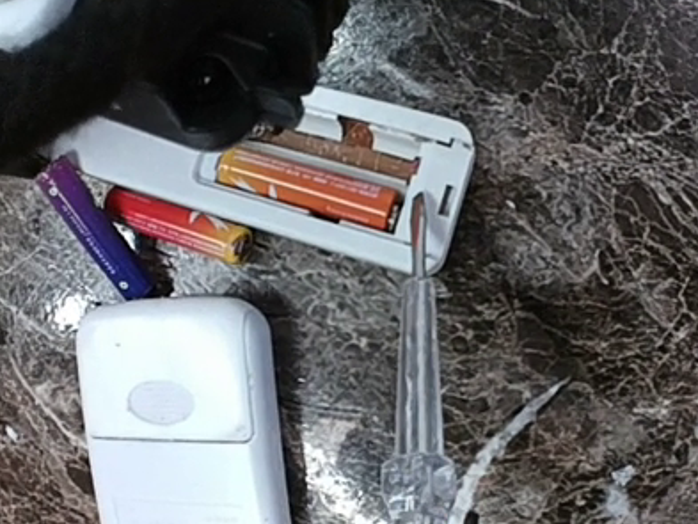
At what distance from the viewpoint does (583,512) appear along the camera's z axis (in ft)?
0.466

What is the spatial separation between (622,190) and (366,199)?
6.6 centimetres

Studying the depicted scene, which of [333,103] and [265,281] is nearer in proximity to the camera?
[333,103]

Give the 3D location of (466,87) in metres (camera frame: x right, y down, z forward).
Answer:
(0.030, -0.045, 0.150)

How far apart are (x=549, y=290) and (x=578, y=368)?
0.84 inches

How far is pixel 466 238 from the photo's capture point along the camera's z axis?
0.491 ft

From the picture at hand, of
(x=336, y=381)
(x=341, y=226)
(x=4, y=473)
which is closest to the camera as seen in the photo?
(x=341, y=226)

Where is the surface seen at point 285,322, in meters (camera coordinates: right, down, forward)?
(-0.017, 0.016, 0.158)

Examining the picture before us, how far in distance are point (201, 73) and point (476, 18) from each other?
117 mm

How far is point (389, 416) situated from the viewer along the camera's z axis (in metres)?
0.152

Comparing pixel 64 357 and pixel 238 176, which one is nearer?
pixel 238 176

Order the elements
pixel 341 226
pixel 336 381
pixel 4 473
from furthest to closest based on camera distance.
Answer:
1. pixel 4 473
2. pixel 336 381
3. pixel 341 226

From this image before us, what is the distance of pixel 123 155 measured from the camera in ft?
0.478

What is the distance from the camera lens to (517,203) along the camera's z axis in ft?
0.483

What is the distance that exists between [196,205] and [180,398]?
47 millimetres

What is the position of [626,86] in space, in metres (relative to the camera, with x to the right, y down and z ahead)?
(0.071, -0.046, 0.142)

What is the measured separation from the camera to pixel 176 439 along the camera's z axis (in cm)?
14.4

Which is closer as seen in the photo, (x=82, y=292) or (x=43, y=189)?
(x=43, y=189)

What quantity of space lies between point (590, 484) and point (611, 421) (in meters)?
0.018

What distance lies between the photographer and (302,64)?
0.063 metres

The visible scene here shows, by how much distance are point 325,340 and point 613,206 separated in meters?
0.081

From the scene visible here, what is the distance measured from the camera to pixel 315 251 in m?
0.157

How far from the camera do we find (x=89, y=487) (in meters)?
0.168
